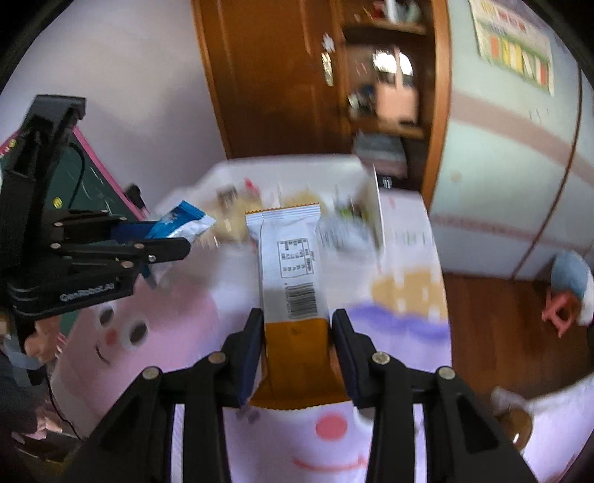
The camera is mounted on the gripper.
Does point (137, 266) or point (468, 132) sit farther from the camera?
Point (468, 132) is farther.
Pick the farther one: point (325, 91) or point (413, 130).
Point (325, 91) is the farther one.
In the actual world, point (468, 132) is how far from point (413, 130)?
21.6 centimetres or so.
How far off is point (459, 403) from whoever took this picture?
That's 5.0 centimetres.
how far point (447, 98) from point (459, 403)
About 80.8 centimetres apart.
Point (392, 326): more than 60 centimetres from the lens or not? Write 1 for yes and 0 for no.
0
